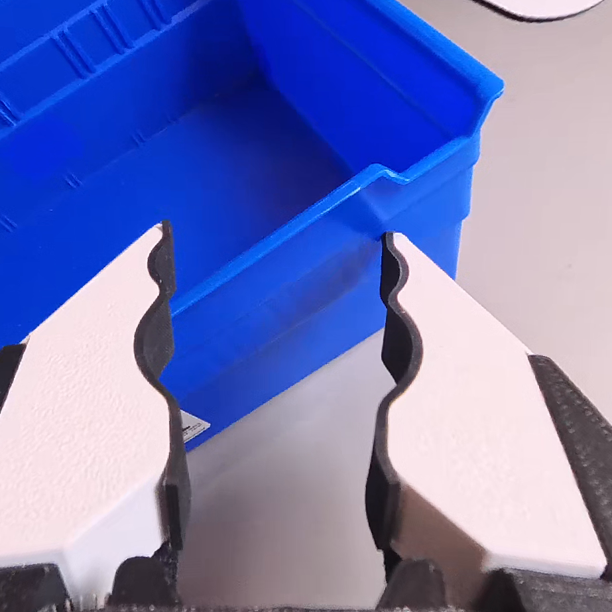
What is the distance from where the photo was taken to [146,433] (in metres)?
0.08

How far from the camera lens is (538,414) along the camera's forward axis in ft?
0.27

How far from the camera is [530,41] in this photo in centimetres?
26.4

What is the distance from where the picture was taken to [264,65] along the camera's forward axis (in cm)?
29.8

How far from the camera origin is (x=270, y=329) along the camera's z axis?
16.8cm

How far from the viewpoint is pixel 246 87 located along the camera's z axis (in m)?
0.31

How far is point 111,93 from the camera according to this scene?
281 mm
